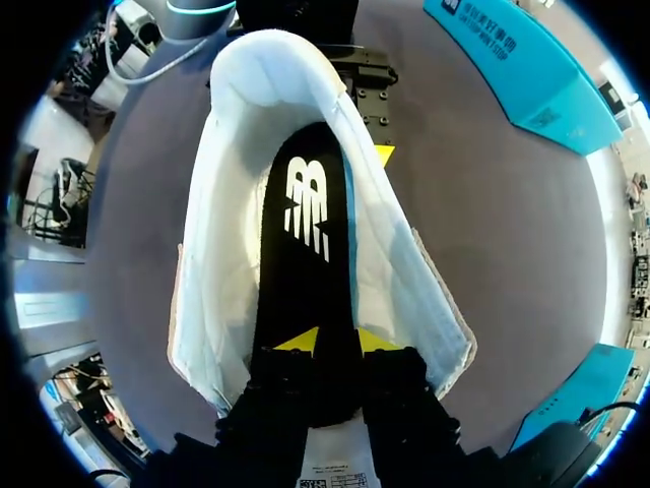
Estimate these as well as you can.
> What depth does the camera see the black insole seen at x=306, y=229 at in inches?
about 4.5 inches
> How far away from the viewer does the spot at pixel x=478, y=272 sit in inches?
about 6.2 inches
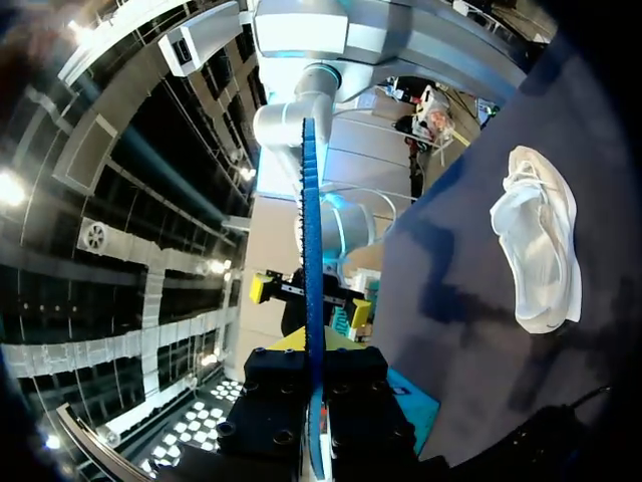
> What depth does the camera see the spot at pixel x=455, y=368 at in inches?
about 13.3 inches
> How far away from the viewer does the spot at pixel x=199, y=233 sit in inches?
about 217.0 inches
